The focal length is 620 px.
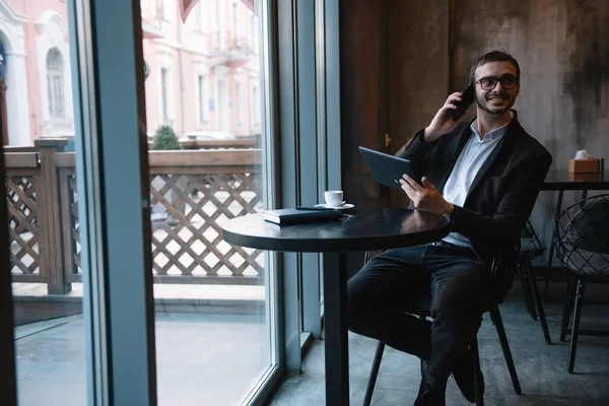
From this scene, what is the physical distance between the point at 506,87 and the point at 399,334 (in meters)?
0.99

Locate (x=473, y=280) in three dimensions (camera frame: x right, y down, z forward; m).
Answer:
(0.54, 0.25, 1.96)

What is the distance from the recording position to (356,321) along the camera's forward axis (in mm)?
2072

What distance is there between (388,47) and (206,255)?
3.17 meters

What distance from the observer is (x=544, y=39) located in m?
4.38

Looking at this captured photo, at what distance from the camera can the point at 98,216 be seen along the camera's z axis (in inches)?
51.7

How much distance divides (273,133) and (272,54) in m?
0.32

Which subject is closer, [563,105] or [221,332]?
[221,332]

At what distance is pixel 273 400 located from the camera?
240 cm

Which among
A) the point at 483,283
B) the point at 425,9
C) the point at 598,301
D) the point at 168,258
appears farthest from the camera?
the point at 425,9

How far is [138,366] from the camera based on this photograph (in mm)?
1337

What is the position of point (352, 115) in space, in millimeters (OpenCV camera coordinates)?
(291, -530, 3740)

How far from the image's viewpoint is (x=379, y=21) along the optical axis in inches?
160

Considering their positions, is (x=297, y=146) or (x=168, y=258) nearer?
(x=168, y=258)

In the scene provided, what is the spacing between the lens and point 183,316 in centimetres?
176

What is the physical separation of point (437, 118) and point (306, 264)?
1.12 metres

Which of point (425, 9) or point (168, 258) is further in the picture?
point (425, 9)

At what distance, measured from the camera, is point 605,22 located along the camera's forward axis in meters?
4.27

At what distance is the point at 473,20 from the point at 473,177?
2.61 m

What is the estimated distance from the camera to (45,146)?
117 centimetres

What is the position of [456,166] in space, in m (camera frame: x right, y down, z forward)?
(0.58, -0.14, 2.36)

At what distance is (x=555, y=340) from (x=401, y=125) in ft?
6.91

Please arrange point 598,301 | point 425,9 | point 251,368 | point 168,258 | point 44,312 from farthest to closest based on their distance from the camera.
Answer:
point 425,9
point 598,301
point 251,368
point 168,258
point 44,312
